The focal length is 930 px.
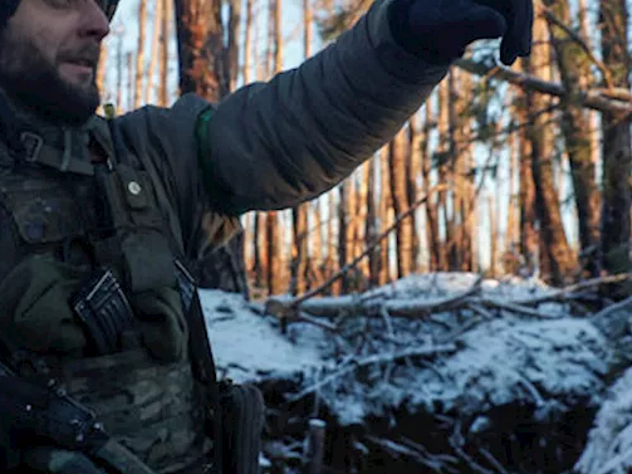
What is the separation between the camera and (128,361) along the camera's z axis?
75.4 inches

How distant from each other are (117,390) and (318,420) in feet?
9.84

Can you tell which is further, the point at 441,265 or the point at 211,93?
the point at 441,265

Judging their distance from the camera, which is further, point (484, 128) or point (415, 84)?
point (484, 128)

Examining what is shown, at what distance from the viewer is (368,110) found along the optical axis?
197 cm

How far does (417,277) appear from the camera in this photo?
30.1ft

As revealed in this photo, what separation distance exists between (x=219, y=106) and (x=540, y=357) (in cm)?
414

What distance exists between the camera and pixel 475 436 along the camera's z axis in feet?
18.1

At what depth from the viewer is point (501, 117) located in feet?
22.7

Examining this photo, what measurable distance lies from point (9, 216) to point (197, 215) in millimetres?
498

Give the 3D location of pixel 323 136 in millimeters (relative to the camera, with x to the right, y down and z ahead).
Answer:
(15, -222, 2026)

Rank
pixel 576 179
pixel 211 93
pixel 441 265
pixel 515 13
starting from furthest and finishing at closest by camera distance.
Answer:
pixel 441 265
pixel 576 179
pixel 211 93
pixel 515 13

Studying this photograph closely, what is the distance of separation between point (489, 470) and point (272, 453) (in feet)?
4.72

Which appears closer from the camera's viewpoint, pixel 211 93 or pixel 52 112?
pixel 52 112

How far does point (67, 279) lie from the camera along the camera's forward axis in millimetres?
1871

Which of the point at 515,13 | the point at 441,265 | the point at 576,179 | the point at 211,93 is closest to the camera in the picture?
the point at 515,13

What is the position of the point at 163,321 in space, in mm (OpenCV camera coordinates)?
(-320, 175, 1944)

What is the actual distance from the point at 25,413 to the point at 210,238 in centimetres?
89

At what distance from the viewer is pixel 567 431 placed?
573cm

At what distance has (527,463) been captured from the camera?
5656 millimetres

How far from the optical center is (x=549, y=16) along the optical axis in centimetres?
653

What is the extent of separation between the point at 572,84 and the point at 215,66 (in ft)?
8.35

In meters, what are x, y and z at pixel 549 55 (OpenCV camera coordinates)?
(2.78, -2.17, 11.08)
